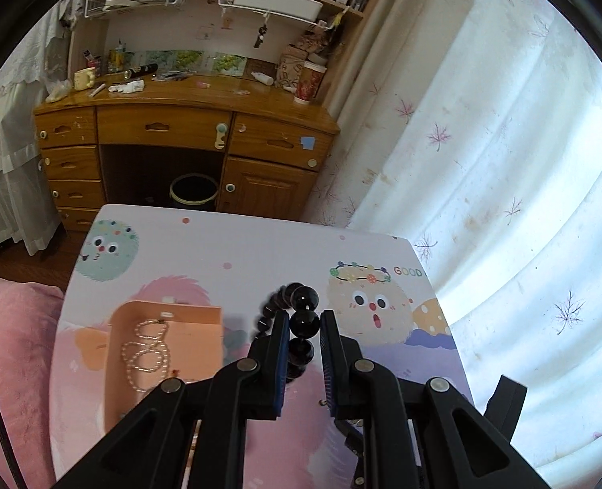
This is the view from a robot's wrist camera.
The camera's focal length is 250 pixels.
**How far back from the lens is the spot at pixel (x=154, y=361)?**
It's 22.8 cm away.

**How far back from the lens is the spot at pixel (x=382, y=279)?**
It's 44.8 cm away.

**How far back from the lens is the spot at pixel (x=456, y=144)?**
It's 43.3 cm away.

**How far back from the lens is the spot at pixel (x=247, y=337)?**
It's 29.4 cm away.

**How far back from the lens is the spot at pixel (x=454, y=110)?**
It's 38.7 cm away.

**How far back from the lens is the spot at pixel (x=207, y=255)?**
It's 35.5 cm away.

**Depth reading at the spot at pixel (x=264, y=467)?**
Looks like 18.8 cm.

